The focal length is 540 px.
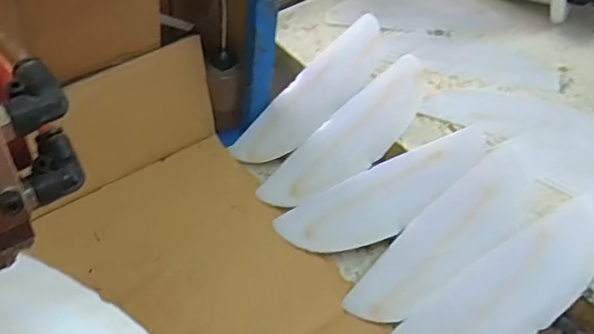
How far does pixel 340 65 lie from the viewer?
63.5 cm

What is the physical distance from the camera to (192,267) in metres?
0.543

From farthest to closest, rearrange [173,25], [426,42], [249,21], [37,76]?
[426,42], [173,25], [249,21], [37,76]

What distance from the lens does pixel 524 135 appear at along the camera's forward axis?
0.601m

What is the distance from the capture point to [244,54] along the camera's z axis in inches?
23.33

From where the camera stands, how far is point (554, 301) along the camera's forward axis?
51.3 cm

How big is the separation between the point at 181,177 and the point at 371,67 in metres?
0.250

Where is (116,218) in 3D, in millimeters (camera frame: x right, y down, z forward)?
(-193, 55, 559)

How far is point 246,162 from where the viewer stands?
0.630 m

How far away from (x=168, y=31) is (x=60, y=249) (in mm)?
277

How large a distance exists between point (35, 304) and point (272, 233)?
0.311 m

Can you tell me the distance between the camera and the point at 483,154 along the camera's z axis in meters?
0.575

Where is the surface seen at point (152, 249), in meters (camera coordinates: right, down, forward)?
(-0.150, 0.086, 0.547)

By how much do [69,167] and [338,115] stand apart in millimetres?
433

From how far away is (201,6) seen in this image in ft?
2.000

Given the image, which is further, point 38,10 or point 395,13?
point 395,13

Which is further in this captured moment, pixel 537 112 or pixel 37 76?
pixel 537 112

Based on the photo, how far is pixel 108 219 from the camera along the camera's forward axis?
0.555 m

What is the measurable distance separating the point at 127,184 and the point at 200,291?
0.156 m

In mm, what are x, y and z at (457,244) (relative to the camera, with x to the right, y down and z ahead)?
(146, 73, 540)

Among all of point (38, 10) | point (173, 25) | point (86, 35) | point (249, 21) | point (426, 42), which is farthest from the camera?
point (426, 42)

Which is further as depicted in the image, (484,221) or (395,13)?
(395,13)

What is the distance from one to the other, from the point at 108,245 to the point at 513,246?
38.6cm
